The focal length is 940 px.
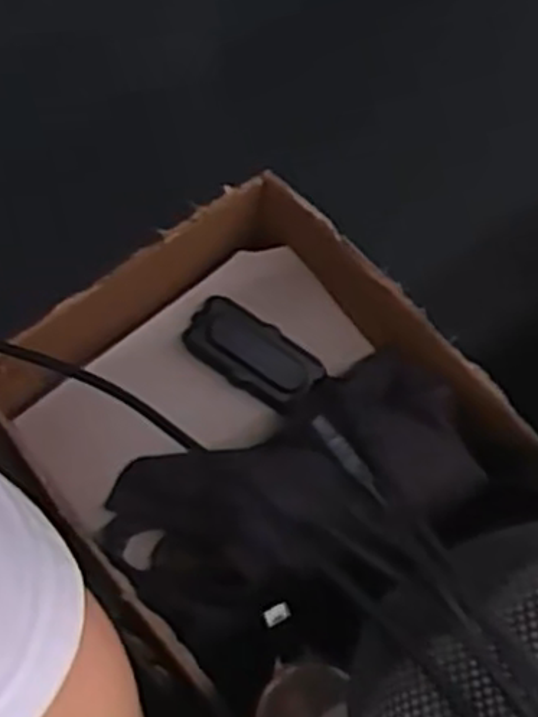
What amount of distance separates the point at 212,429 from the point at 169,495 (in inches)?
2.92

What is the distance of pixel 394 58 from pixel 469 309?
2.268 feet

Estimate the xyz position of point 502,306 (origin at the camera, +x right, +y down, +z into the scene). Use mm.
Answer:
(329, -74, 1348)

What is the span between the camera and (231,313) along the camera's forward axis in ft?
2.390

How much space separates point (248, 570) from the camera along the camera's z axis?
2.048 ft

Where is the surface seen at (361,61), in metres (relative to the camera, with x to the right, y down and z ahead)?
(0.181, -0.585, 1.844)

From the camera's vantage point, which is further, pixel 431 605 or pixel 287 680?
pixel 287 680

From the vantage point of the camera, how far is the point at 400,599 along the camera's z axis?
36.6 centimetres

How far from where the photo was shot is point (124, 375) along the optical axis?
0.726 m

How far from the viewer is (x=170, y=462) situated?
69.4 centimetres

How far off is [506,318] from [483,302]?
40 millimetres

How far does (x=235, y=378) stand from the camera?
727 millimetres

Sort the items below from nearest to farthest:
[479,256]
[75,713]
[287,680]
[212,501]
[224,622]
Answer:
1. [75,713]
2. [287,680]
3. [224,622]
4. [212,501]
5. [479,256]

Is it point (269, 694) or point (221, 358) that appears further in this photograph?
point (221, 358)

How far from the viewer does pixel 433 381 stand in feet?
2.173

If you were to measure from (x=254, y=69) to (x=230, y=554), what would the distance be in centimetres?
146.1

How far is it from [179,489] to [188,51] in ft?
4.629

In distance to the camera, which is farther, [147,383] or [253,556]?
[147,383]

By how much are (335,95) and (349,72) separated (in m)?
0.061

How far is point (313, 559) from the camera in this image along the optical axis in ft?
1.956

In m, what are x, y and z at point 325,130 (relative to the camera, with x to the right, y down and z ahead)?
(0.118, -0.480, 1.973)

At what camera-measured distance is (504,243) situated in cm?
136.3

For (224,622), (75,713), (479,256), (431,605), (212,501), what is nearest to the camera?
(75,713)
